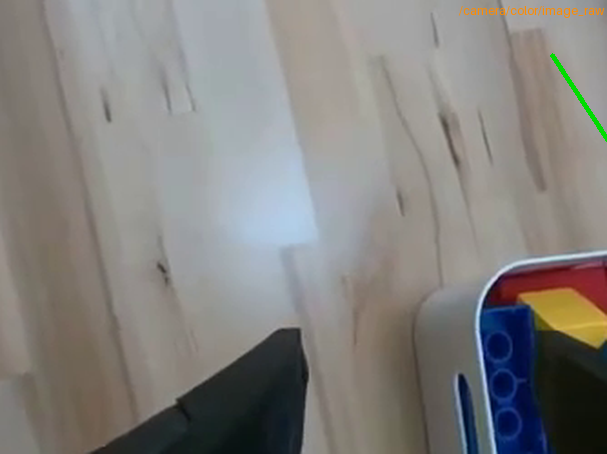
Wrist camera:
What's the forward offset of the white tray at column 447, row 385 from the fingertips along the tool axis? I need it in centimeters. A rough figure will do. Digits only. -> 12
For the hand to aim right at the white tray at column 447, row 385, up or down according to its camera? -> down
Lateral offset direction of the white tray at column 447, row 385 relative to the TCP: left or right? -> right
